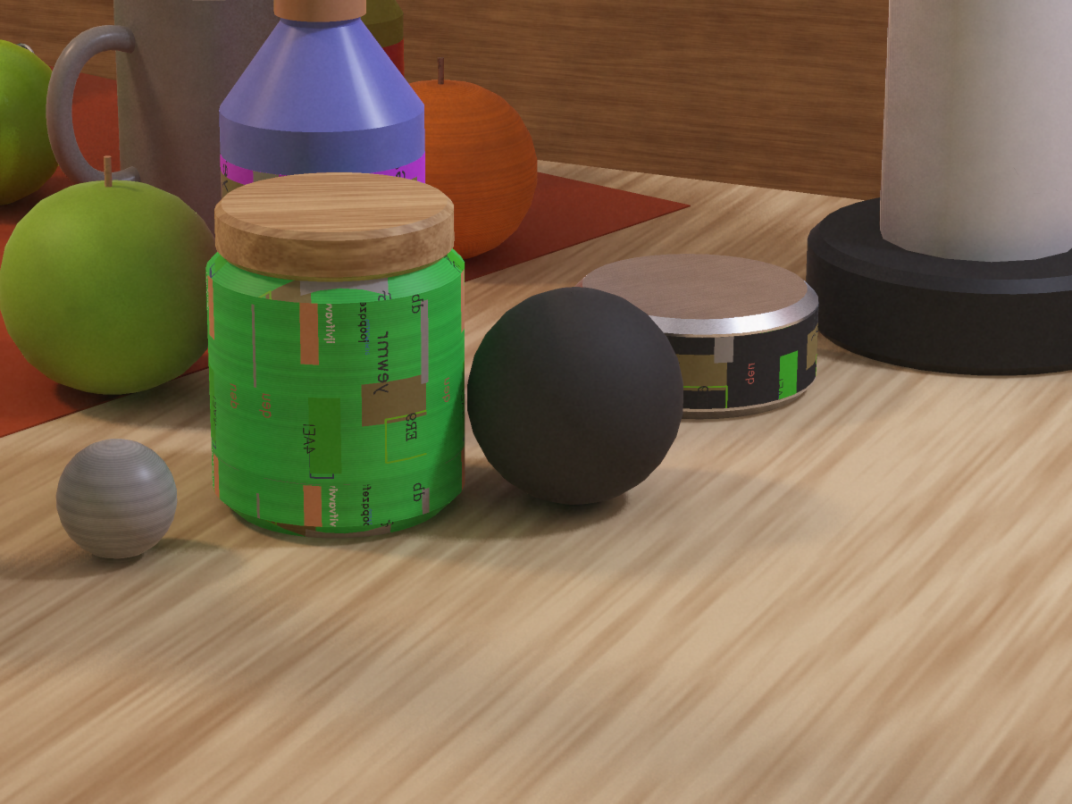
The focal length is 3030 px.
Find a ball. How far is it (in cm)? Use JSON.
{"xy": [116, 498], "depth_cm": 87.1}
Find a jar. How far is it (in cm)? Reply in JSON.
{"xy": [336, 354], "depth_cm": 88.3}
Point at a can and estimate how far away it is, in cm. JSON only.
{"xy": [724, 327], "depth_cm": 99.9}
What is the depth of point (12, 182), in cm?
123.1
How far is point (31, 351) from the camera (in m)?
1.01
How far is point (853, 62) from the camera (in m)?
4.00
